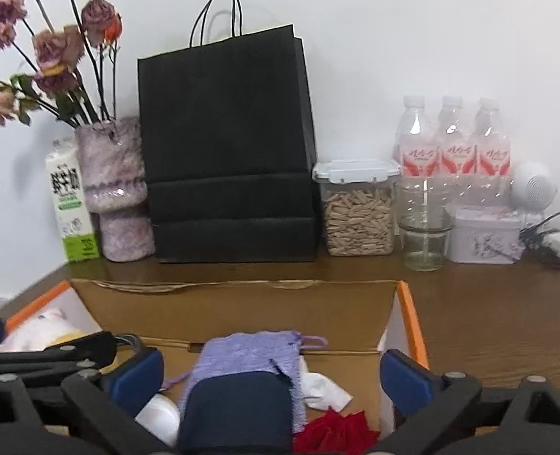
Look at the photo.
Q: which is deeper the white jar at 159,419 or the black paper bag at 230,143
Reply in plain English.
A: The black paper bag sits farther back.
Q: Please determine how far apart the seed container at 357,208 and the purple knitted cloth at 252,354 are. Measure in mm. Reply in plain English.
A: I get 284 millimetres.
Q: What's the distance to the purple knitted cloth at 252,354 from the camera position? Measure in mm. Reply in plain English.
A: Somewhere near 277 millimetres.
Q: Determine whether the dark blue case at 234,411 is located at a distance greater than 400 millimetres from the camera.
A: no
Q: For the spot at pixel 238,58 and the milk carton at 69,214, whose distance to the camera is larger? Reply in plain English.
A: The milk carton at 69,214 is the more distant one.
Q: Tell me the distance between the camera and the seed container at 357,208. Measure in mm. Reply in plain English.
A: 499 millimetres, roughly.
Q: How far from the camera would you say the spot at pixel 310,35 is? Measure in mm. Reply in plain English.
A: 542 millimetres from the camera.
